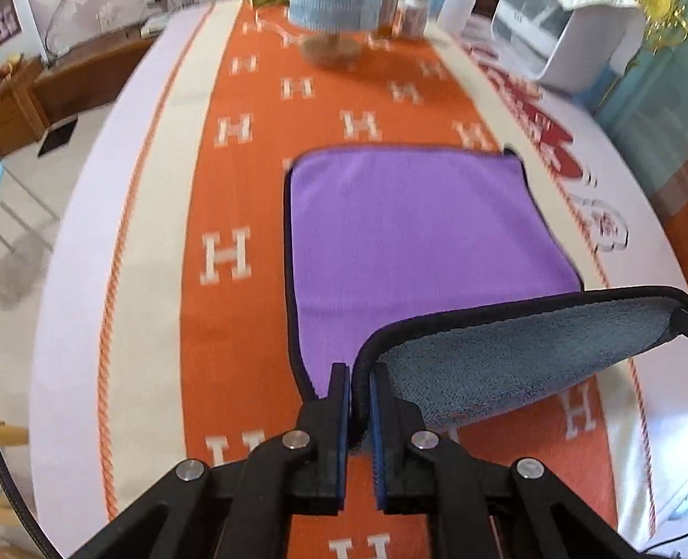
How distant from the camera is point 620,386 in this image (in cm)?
26.0

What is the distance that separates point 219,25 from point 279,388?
27.19 inches

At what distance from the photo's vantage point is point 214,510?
56 mm

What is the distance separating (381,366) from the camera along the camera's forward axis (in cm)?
11.1

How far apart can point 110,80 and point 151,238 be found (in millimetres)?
1923

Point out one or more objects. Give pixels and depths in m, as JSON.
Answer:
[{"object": "purple towel", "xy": [421, 229], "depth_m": 0.313}, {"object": "orange H-patterned cover", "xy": [249, 146], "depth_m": 0.350}]

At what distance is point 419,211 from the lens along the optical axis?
0.32 meters

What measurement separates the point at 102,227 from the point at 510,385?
0.38 metres

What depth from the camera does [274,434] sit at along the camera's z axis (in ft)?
0.74

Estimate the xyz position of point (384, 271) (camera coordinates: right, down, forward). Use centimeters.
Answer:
(3.5, -0.7, 28.9)

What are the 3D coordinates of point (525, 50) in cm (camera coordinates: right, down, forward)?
(37.2, -48.1, 51.4)

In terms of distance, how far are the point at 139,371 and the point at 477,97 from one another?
563 millimetres

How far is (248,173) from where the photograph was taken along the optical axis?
331 mm

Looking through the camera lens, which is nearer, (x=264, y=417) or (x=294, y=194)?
(x=264, y=417)

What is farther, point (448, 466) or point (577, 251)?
point (577, 251)

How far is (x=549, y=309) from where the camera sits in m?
0.14

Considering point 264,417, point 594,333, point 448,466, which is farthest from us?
point 264,417

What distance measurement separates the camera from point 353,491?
0.693 feet
